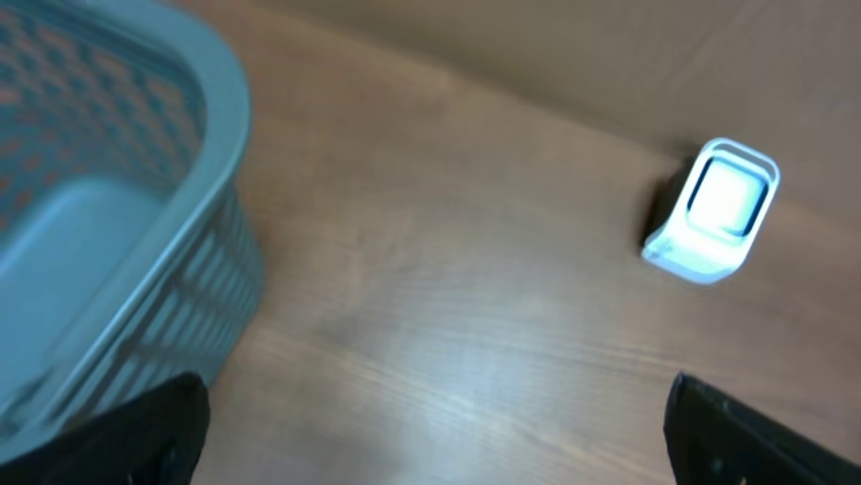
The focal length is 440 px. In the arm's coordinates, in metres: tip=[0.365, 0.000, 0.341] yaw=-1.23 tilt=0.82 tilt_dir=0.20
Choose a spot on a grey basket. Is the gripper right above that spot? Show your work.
Grey basket: pixel (132, 264)
Spot straight below the gripper: (379, 403)
Gap right in the picture ≈ -0.106 m
Gap up in the picture ≈ 0.048 m
Picture right, in the arm's axes = (cos(yaw), sin(yaw)) = (cos(-1.23), sin(-1.23)) = (0.334, -0.942)
Picture up, in the arm's axes = (-sin(yaw), cos(yaw)) = (0.942, 0.334)
Move = gap right × picture right + gap up × picture up = -0.106 × (0.334, -0.942) + 0.048 × (0.942, 0.334) = (0.010, 0.116) m
Goal = tip + move = (0.365, 0.000) + (0.010, 0.116) = (0.375, 0.116) m
Length of the move = √(0.010² + 0.116²) = 0.116 m
Lined up (within 0.02 m)? 0.116 ≥ 0.02, so no
